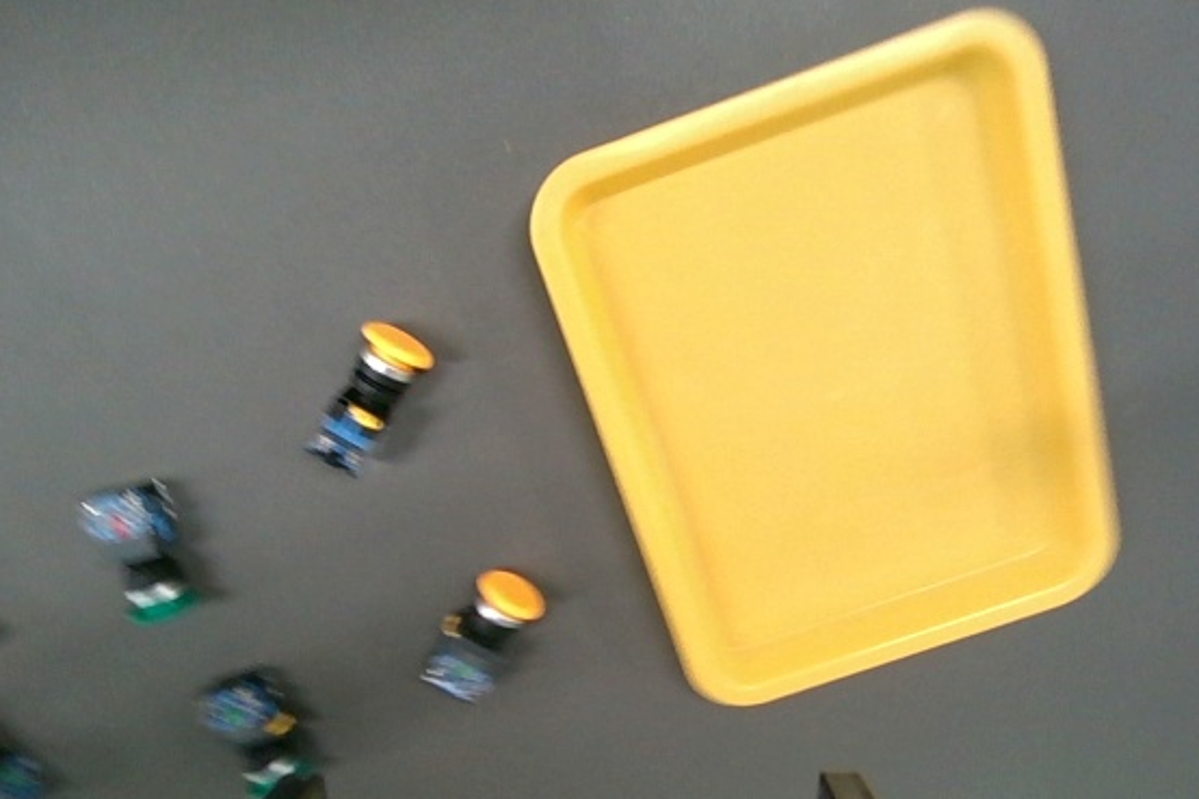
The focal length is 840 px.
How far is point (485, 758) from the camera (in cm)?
56.1
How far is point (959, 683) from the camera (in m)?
0.558
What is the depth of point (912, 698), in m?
0.560
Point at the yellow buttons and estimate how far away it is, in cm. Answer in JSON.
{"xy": [373, 386], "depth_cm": 44.3}
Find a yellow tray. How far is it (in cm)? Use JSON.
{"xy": [832, 354], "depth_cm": 47.5}
